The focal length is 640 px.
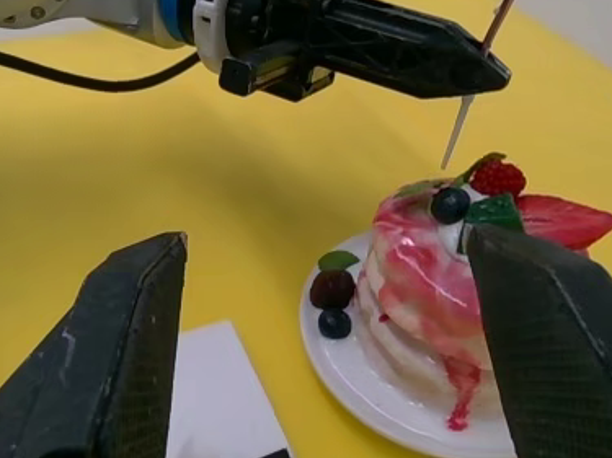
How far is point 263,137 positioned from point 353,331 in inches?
6.50

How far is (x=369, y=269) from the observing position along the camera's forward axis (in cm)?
25.7

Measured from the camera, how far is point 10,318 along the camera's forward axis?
0.914ft

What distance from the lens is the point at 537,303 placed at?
80 mm

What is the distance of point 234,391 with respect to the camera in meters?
0.262

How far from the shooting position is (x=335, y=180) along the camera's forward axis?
0.370 metres

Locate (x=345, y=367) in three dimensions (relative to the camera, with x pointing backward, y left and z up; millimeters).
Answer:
(-263, -16, -56)

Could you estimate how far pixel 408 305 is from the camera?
0.772 ft

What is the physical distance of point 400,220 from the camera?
245mm

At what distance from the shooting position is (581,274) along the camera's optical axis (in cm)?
7.7

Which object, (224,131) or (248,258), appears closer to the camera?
(248,258)

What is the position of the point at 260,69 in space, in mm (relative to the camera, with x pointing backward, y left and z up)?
(-230, 17, 59)

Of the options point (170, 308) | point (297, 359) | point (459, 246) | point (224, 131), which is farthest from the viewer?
point (224, 131)

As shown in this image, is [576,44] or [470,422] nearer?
[470,422]

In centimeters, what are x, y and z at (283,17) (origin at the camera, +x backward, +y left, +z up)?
(-25.5, 0.9, 8.7)

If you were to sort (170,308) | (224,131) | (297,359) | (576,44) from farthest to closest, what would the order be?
(576,44)
(224,131)
(297,359)
(170,308)

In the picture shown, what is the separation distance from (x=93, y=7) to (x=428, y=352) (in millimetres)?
208

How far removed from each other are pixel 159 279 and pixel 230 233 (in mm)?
248

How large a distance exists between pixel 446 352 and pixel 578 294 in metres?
0.162

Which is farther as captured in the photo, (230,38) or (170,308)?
(230,38)

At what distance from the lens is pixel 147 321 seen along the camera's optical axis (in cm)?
7.4

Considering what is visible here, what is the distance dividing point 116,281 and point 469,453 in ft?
0.653

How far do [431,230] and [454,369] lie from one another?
0.166ft
